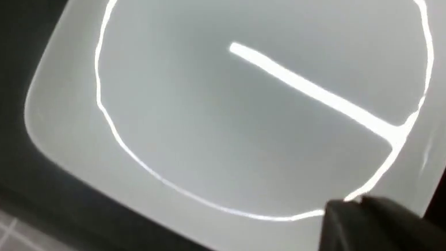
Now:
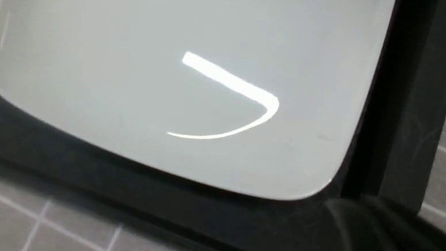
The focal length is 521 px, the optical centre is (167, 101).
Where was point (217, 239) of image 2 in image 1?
out of view
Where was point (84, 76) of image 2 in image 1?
[125, 128]
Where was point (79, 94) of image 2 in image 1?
[118, 147]
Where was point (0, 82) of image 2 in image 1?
[37, 132]
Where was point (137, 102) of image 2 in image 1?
[178, 161]
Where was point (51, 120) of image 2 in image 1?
[88, 174]
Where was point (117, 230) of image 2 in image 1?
out of view
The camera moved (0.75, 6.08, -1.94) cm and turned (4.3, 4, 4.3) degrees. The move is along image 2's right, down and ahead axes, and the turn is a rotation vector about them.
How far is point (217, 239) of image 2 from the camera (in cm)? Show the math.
Same point in image 1: out of view, so can't triangulate
Depth ≈ 33.1 cm
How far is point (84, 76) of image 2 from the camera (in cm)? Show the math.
Same point in image 1: (125, 128)
Lens distortion: small
With the camera's turn undone = (125, 128) rotated by (-4.3, -4, -4.3) degrees = (91, 172)
Shift in y = 172 - 76 = 96 px
Pixels from centre = 172 - 101 = 71 px
Depth = (focal length × move down - pixels from centre × move ahead) / shift = (521 × 6.08 - 71 × (-1.94)) / 96 = (3167.68 - (-137.74)) / 96 = 3305.42 / 96 = 34.4 cm
